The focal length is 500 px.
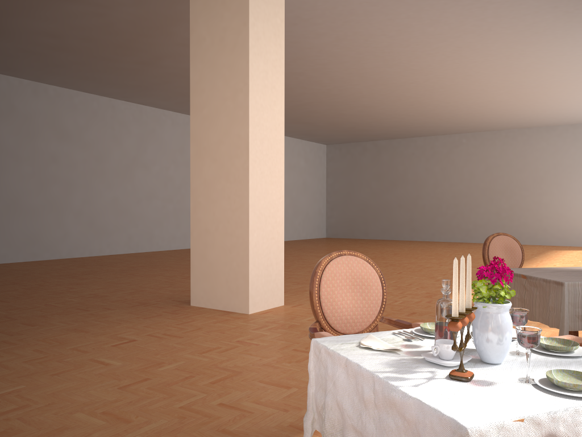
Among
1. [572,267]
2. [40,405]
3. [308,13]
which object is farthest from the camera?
[308,13]

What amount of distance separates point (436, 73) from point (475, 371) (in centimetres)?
1014

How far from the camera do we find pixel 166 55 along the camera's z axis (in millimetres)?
9339

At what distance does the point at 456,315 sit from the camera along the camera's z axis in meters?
1.25

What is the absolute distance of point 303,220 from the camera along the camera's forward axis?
20.4 metres

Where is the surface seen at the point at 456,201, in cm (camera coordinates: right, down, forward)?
(612, -87, 1868)

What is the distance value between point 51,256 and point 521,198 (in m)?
14.8

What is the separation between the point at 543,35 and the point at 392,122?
26.5 feet

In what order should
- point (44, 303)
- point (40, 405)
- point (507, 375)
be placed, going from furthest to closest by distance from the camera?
point (44, 303) → point (40, 405) → point (507, 375)

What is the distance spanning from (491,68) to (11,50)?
9.13 metres

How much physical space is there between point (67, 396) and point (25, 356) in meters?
1.09

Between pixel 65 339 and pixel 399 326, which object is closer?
pixel 399 326

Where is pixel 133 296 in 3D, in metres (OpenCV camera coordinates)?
(-2.07, 0.94, 6.63)

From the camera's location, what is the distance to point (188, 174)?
15.1 m

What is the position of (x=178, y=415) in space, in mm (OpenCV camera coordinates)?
(-617, 1040, 2756)

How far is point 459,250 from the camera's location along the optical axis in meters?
14.9

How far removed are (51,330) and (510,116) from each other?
1445cm

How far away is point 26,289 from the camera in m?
7.19

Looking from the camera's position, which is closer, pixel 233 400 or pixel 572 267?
pixel 233 400

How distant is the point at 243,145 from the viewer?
5471mm

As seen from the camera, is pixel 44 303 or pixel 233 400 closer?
pixel 233 400

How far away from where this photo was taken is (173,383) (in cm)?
326

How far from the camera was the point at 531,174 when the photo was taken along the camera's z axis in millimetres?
17225
